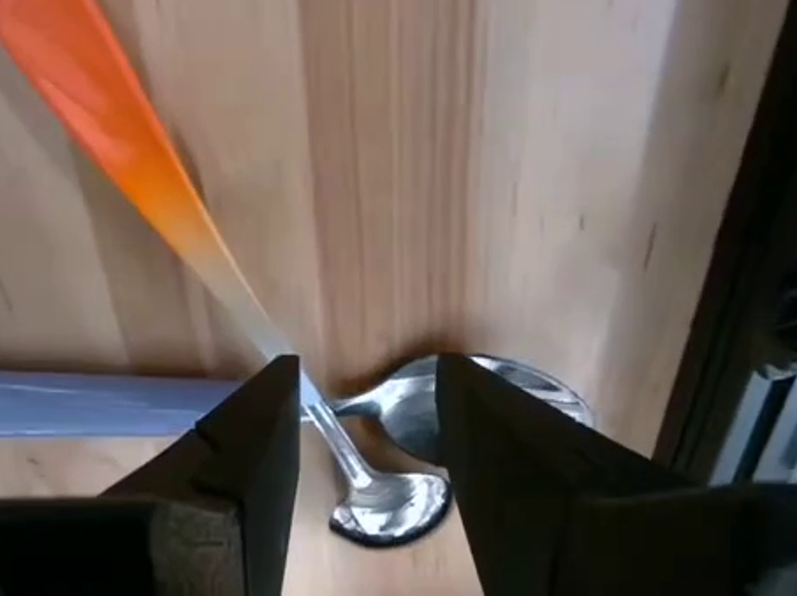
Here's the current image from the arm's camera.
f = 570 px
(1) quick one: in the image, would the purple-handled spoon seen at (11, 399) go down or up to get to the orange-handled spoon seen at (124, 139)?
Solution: Up.
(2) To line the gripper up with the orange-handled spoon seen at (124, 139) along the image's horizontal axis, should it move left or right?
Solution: Left.
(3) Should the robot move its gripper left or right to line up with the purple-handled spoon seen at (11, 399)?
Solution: Left.
